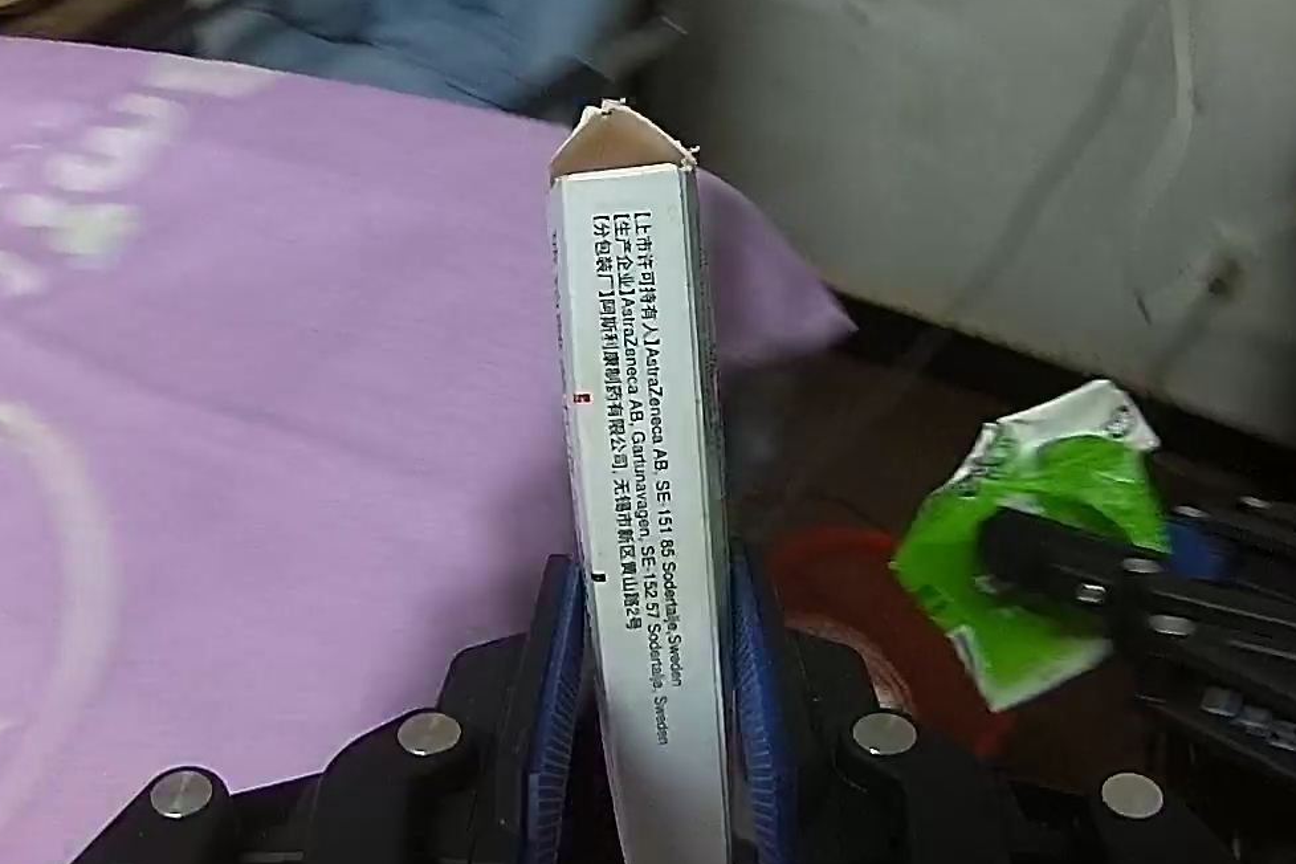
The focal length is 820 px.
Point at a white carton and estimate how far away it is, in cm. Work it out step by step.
Pixel: (631, 298)
Opposite edges: (575, 500), (722, 487)
Span in pixels = √((722 − 575)² + (500 − 487)²) = 148 px
Actual span ≈ 1.8 cm
Depth = focal length × actual span / span in pixels = 820 × 1.8 / 148 = 10.0 cm
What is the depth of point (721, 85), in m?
1.062
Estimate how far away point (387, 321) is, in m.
0.237
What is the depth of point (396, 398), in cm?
21.7
